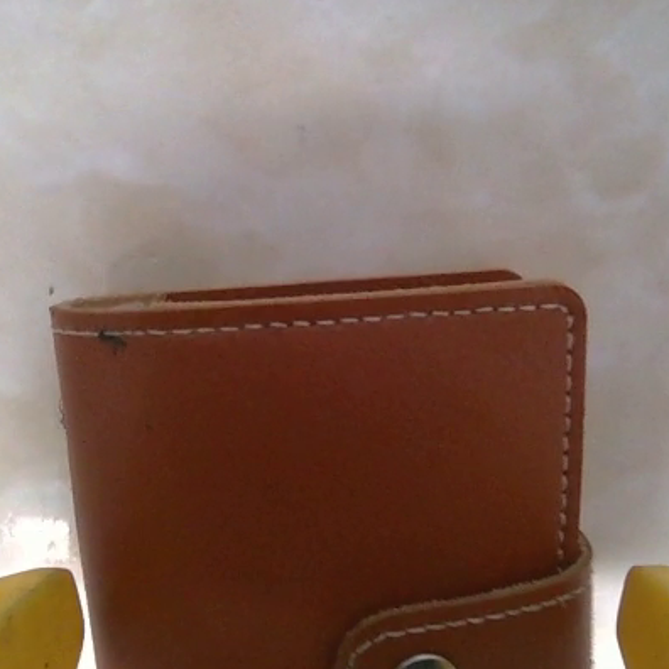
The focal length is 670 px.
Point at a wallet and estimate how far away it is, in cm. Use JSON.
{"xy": [325, 472], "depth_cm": 8.8}
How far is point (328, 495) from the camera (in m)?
0.09
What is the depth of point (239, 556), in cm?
8.9
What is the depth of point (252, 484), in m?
0.09
